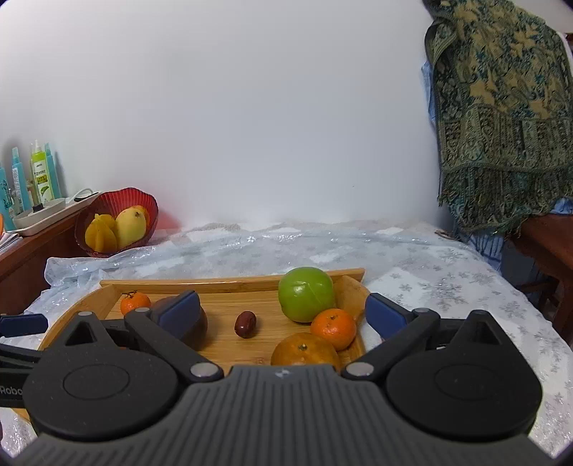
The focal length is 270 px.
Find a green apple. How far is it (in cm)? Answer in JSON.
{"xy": [305, 290], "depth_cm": 24.9}
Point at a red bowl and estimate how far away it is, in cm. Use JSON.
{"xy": [110, 203], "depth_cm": 60.3}
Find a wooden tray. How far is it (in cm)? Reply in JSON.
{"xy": [225, 298], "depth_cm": 32.1}
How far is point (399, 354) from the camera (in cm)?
6.2
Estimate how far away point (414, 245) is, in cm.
44.8
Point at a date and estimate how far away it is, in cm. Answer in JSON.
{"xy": [245, 324], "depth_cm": 25.4}
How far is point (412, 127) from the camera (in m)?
0.57
